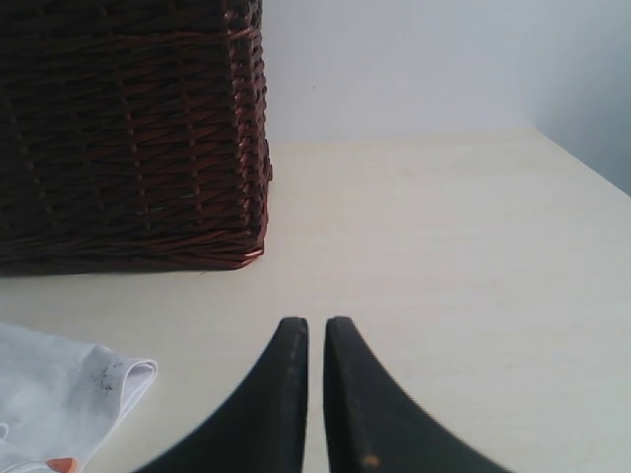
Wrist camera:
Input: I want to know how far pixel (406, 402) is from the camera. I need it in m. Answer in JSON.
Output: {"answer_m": 0.080}
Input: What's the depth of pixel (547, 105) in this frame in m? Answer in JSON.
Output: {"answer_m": 0.702}
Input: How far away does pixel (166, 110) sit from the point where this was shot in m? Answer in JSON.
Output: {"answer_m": 0.373}
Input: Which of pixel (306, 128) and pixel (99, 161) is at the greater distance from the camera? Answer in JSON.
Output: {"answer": "pixel (306, 128)"}
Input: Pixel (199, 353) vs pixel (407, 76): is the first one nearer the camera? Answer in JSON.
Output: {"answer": true}
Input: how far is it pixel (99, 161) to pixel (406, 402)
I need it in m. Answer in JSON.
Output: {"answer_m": 0.372}
